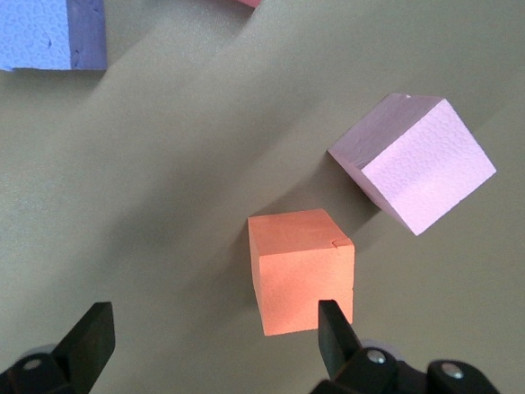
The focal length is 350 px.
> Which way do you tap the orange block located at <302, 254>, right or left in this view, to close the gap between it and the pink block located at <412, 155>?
Right.
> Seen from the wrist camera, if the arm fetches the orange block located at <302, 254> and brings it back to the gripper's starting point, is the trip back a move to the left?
Yes.
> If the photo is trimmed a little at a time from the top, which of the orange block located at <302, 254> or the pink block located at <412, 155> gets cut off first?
The pink block.
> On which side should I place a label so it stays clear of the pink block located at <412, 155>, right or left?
Left.
